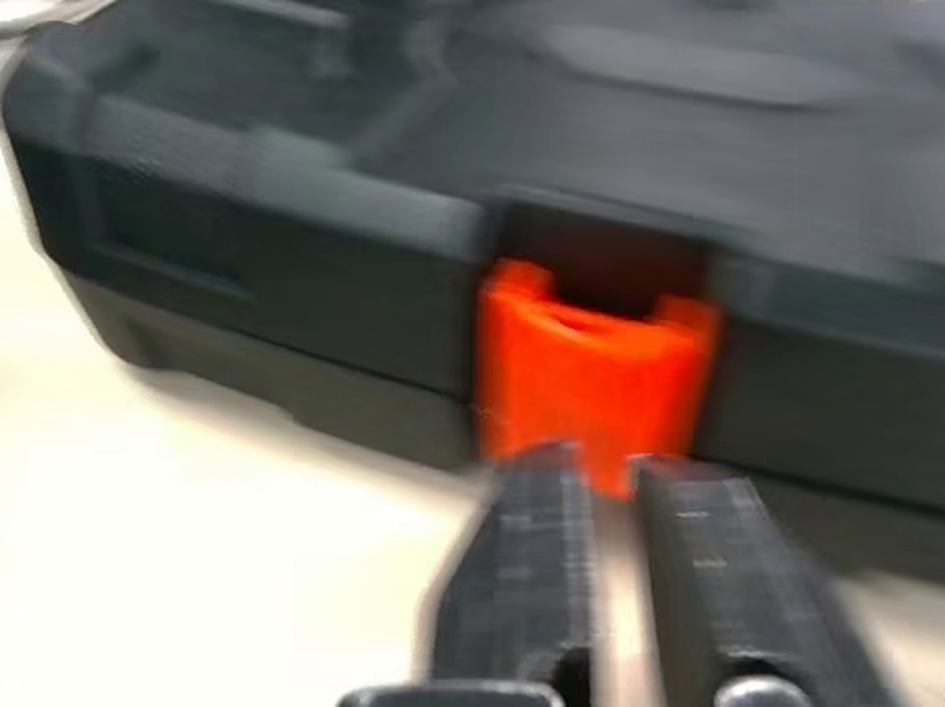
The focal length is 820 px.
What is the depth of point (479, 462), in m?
0.148
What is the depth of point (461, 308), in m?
0.106
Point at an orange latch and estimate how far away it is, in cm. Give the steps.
Location: (567, 371)
Endpoints: (480, 360), (698, 407)
Size in pixels = √((698 − 480)² + (407 − 360)²) = 223 px
Actual size ≈ 3.0 cm
Depth = focal length × actual size / size in pixels = 820 × 3.0 / 223 = 11.0 cm
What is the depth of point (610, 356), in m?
0.099
